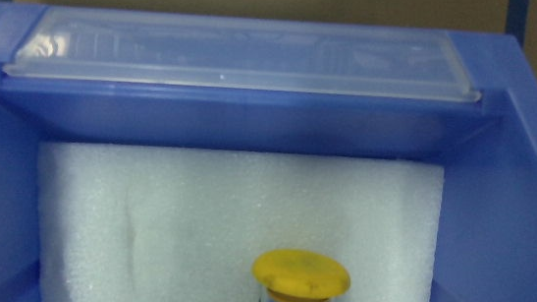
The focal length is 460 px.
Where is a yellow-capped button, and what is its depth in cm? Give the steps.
Location: (292, 272)
Edges: (254, 264), (350, 284)
Span in pixels = √((350 - 254)² + (284 - 264)²) = 98 px
Physical span ≈ 3.7 cm
Distance from the camera = focal length · physical span / span in pixels = 460 · 3.7 / 98 = 17.4 cm
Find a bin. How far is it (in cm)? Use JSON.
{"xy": [449, 98], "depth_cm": 15.5}
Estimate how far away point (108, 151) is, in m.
0.190
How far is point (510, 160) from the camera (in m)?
0.149
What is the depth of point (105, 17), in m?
0.164
